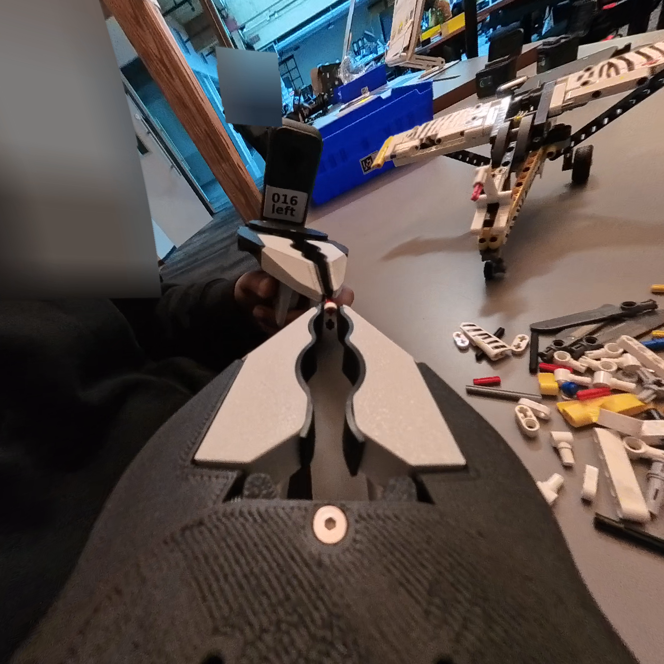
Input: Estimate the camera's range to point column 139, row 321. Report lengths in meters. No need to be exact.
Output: 0.32m, roughly.
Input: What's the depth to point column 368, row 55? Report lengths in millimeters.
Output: 4333mm or so.
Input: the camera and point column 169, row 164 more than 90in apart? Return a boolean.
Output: True
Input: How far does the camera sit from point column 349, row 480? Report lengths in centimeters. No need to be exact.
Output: Its depth is about 17cm.
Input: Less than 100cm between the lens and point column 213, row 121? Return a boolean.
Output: False
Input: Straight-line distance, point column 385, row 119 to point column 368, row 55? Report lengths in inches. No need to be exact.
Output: Somewhere around 216in.
